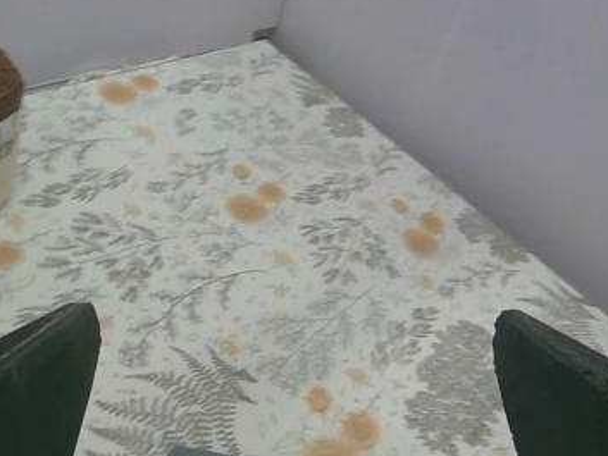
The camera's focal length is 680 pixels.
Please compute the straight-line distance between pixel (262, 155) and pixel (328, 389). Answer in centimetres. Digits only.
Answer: 28.5
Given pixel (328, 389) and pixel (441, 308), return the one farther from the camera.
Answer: pixel (441, 308)
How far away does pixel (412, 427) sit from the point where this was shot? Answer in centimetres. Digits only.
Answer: 52.5
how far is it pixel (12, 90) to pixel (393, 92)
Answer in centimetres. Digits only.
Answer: 47.6
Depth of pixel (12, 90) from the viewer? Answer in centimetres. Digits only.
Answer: 49.4
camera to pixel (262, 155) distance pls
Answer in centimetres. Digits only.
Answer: 71.7
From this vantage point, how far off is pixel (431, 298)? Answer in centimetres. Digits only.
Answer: 63.8
